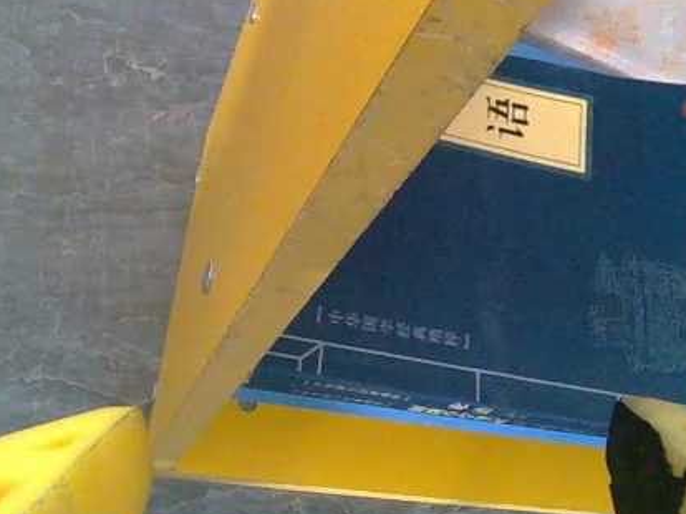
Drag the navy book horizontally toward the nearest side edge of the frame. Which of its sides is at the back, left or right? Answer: Left
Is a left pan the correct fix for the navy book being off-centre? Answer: No
